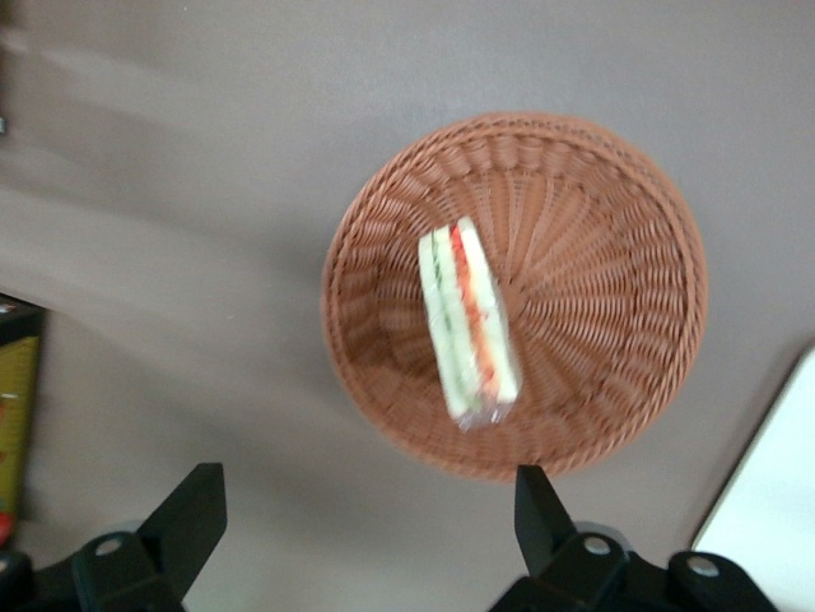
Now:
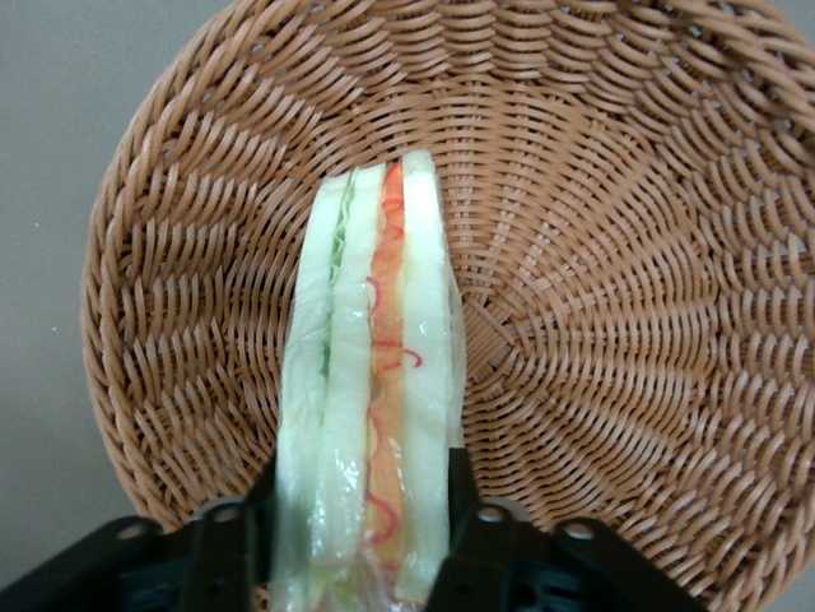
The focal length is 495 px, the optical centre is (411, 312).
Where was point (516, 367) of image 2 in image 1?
[531, 311]
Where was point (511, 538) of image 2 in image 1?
on the gripper
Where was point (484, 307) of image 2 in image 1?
[509, 285]
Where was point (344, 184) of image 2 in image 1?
[430, 240]
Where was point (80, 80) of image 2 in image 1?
[282, 208]
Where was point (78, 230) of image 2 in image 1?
[290, 284]
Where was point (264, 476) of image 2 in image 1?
on the gripper
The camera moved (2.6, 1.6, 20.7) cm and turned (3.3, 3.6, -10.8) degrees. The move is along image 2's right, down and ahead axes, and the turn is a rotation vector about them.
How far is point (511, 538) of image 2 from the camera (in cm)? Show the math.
Same point in image 1: it moves with the camera, so can't triangulate
Depth ≈ 10.7 cm
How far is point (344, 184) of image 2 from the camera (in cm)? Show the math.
Same point in image 1: (430, 240)
Lens distortion: small
Without the rotation = (430, 240) rotated by (-3.3, -3.6, 10.8) degrees = (409, 271)
Disparity in y = 271 − 184 = 87 px
Pixels from centre = 271 − 312 = -41 px
Depth = (focal length × move down − pixels from centre × move ahead) ÷ disparity = (495 × 1.6 − (-41) × 20.7) ÷ 87 = (792 − (-848.7)) ÷ 87 = 1640.7 ÷ 87 = 18.9 cm
